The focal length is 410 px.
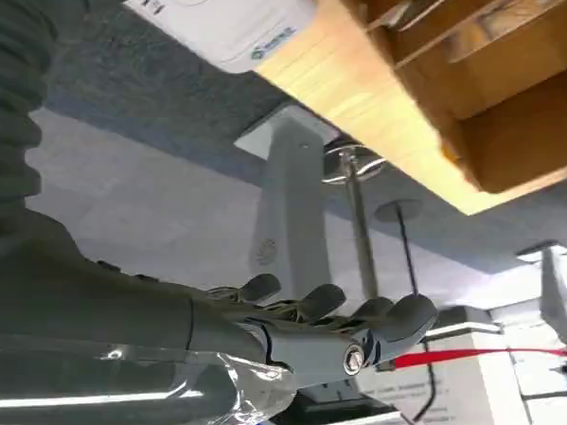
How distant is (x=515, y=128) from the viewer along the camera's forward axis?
0.261m

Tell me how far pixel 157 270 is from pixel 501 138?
266.2 cm

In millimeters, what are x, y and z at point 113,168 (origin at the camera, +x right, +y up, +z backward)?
(-683, 176, -1700)

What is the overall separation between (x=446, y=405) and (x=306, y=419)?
3951 mm

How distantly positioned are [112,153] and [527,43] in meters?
1.598

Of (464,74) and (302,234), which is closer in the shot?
(464,74)

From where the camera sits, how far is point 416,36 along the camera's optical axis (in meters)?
0.213

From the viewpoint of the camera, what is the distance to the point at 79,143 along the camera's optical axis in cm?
153.9

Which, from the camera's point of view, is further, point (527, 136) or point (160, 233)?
point (160, 233)

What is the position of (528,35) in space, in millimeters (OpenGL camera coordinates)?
(150, 108, -238)

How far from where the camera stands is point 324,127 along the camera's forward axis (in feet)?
5.112

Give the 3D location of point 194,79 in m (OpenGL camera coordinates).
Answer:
(-0.279, 0.420, -1.317)

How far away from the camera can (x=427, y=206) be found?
7.560 feet

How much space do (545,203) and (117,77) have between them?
245.6 cm

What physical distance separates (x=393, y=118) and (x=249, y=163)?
1.379 metres

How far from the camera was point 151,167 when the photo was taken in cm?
171.6

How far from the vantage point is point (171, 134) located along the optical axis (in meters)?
1.551

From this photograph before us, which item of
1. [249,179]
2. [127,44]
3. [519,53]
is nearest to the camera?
[519,53]

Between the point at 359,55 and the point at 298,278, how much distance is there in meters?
1.000

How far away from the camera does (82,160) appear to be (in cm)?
163.1

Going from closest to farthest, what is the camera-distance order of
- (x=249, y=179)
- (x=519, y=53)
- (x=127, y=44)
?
(x=519, y=53) < (x=127, y=44) < (x=249, y=179)

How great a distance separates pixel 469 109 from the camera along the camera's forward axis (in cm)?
28.1

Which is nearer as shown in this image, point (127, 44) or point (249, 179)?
point (127, 44)
